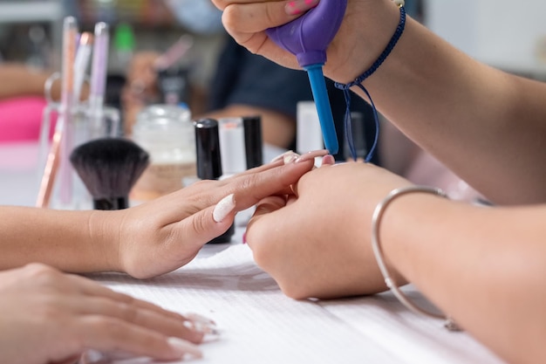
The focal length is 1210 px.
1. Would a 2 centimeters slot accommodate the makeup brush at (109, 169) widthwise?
no
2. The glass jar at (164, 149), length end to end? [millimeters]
approximately 67 millimeters
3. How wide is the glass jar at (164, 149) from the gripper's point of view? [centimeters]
approximately 4.6 centimeters
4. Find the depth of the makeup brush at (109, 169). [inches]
approximately 28.8 inches
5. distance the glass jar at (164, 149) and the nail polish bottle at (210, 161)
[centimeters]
approximately 15.3 centimeters
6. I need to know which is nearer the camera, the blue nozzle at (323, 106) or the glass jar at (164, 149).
the blue nozzle
